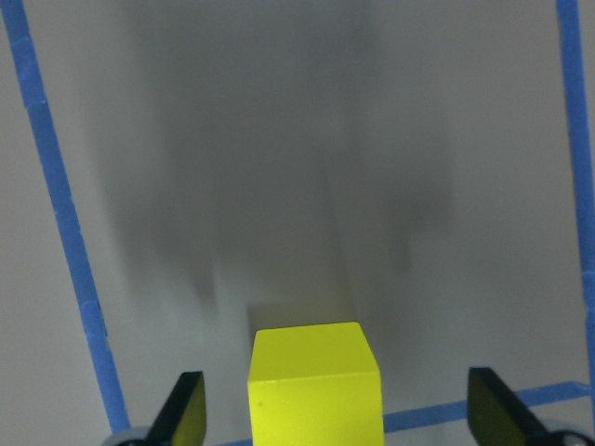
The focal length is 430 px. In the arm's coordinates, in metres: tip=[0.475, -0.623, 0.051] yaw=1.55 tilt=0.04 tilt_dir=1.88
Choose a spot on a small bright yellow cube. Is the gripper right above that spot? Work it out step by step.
Small bright yellow cube: pixel (317, 386)
Where the gripper would land: (333, 379)
Error right in the picture: about -0.006 m
Error up in the picture: about -0.002 m
Picture right, in the arm's axes = (cos(yaw), sin(yaw)) = (cos(1.55), sin(1.55)) = (0.021, 1.000)
Picture up, in the arm's axes = (-sin(yaw), cos(yaw)) = (-1.000, 0.021)
Move = error right * picture right + error up * picture up = -0.006 * (0.021, 1.000) + (-0.002) * (-1.000, 0.021) = (0.002, -0.006) m
Goal = tip + move = (0.475, -0.623) + (0.002, -0.006) = (0.477, -0.629) m
Length of the move = sqrt(0.002^2 + (-0.006)^2) = 0.006 m
Lined up (within 0.02 m)? 0.006 < 0.02, so yes
